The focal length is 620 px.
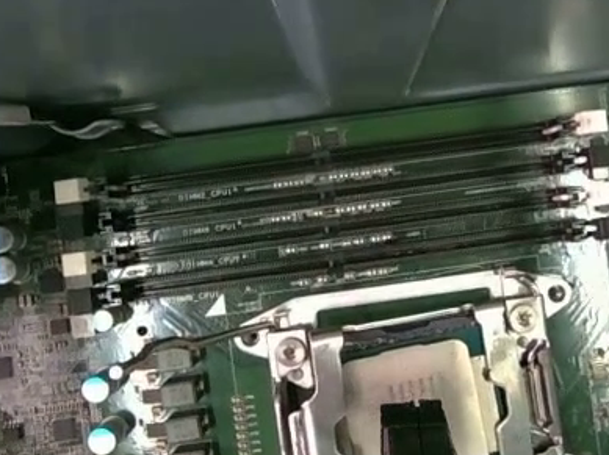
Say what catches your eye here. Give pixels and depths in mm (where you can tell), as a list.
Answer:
- cpu [420, 390]
- cover [326, 396]: 184 mm
- thin wire lever [201, 340]

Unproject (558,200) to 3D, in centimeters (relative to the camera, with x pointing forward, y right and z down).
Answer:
(18.0, 7.6, -0.8)

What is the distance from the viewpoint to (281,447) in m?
0.192

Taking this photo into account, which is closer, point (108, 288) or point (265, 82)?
point (265, 82)

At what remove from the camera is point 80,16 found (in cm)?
9.7

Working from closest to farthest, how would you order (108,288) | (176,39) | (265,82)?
1. (176,39)
2. (265,82)
3. (108,288)

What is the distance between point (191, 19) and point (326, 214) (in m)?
0.096

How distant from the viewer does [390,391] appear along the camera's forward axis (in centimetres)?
18.2

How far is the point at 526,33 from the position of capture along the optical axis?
12.2 cm

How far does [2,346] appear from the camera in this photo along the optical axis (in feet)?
0.653

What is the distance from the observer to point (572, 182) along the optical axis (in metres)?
0.177

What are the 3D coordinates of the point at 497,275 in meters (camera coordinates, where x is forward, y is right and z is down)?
(0.184, 0.058, 0.015)

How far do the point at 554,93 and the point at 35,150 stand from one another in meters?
0.158

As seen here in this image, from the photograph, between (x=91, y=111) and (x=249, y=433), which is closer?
(x=91, y=111)

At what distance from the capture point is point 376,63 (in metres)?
0.135

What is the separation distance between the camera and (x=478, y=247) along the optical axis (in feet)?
0.606

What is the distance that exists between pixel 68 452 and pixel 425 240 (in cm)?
12.4

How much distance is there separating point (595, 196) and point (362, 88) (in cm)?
7.3
